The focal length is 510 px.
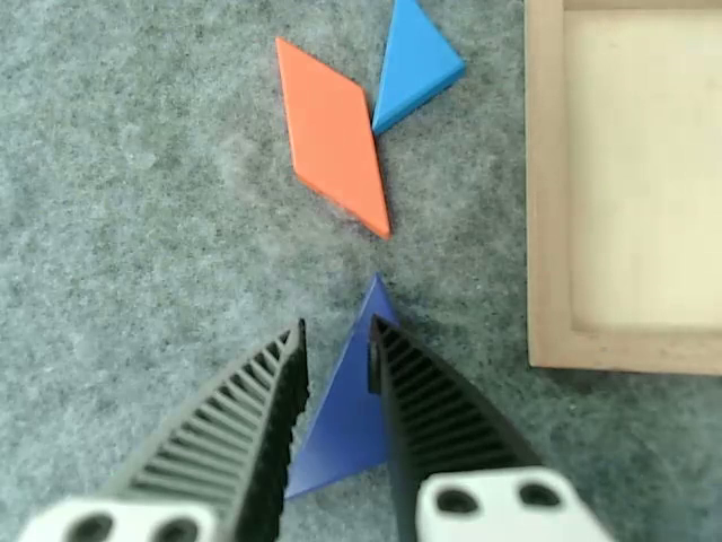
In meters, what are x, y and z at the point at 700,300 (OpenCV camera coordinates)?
(0.094, 0.008, 0.141)

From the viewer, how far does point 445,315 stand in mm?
149

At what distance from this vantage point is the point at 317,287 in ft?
0.506

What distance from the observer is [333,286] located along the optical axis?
0.154 m

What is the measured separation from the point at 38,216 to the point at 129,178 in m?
0.032

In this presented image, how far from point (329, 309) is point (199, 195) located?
5.7cm

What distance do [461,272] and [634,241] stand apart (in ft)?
0.162

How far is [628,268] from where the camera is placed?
0.145 metres

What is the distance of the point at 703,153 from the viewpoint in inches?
5.91

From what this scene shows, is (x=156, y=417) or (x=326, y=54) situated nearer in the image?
(x=156, y=417)

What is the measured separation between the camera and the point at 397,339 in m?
0.124

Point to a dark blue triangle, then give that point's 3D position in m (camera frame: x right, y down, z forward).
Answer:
[343,424], at (-0.004, 0.041, 0.138)

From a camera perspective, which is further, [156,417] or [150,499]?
[156,417]

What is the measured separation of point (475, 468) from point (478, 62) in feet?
0.425

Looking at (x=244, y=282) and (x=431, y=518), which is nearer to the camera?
(x=431, y=518)

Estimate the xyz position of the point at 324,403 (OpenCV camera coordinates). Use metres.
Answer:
(-0.010, 0.036, 0.139)

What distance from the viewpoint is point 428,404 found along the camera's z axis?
10.0cm

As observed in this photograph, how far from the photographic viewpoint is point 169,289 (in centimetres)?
15.9
